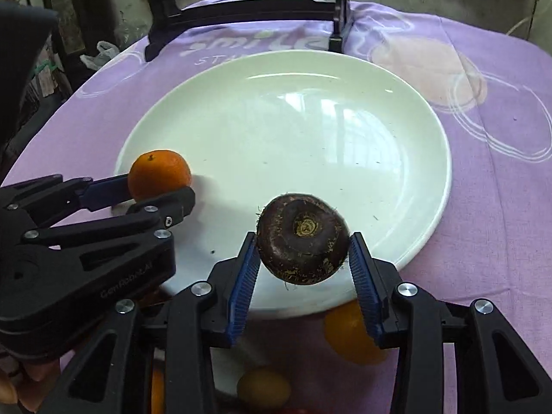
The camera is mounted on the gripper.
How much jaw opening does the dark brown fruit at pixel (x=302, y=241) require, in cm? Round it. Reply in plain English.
Width-wise, the dark brown fruit at pixel (x=302, y=241) comes in at 4 cm.
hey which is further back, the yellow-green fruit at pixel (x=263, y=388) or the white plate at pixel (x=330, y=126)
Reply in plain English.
Looking at the yellow-green fruit at pixel (x=263, y=388) and the white plate at pixel (x=330, y=126), the one further back is the white plate.
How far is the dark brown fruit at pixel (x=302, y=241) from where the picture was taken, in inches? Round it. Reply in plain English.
In camera coordinates, the dark brown fruit at pixel (x=302, y=241) has a depth of 4 in.
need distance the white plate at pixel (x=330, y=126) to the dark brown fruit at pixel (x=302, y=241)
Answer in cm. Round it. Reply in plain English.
A straight line from the white plate at pixel (x=330, y=126) to the dark brown fruit at pixel (x=302, y=241) would be 14 cm long.
